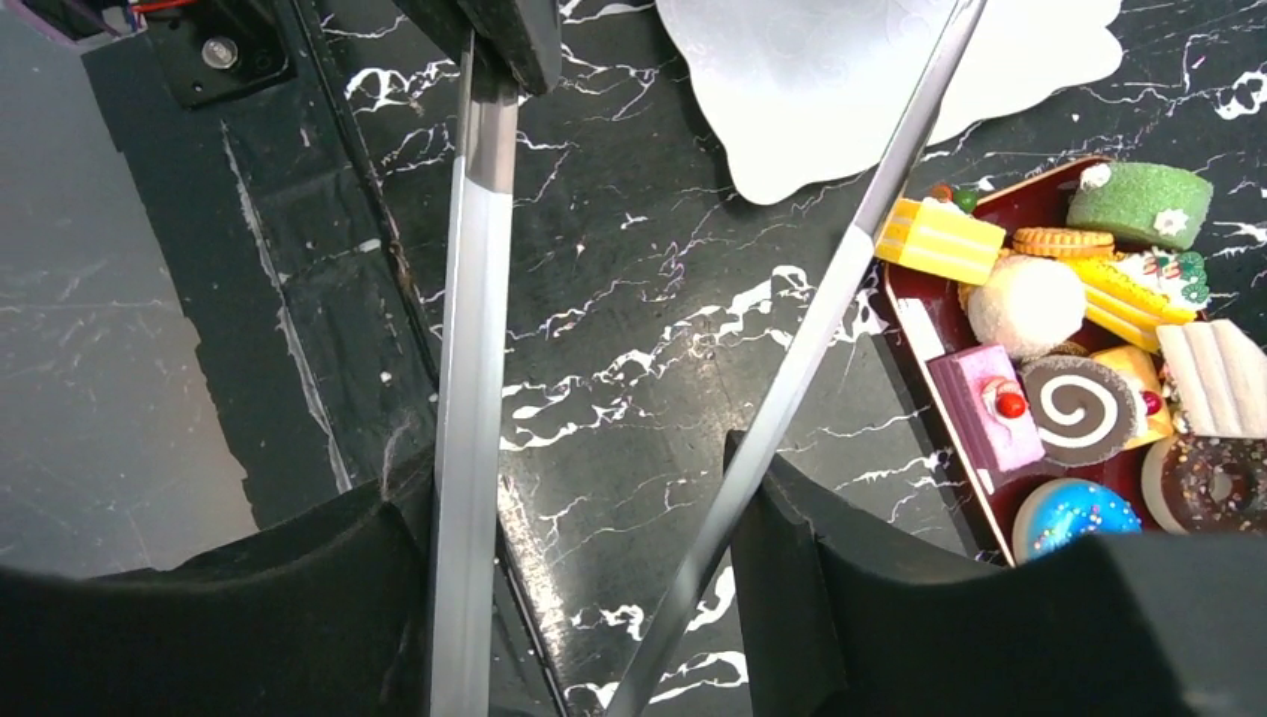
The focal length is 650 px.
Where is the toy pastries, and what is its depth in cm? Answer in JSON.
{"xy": [979, 404], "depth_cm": 34.3}
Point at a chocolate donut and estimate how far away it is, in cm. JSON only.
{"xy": [1210, 481], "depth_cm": 34.9}
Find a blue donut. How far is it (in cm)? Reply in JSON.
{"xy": [1069, 516], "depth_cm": 34.4}
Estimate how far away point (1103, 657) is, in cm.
3.5
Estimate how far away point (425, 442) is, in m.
0.367
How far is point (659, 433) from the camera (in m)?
0.371
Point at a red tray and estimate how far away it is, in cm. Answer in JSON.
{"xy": [912, 327], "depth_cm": 37.8}
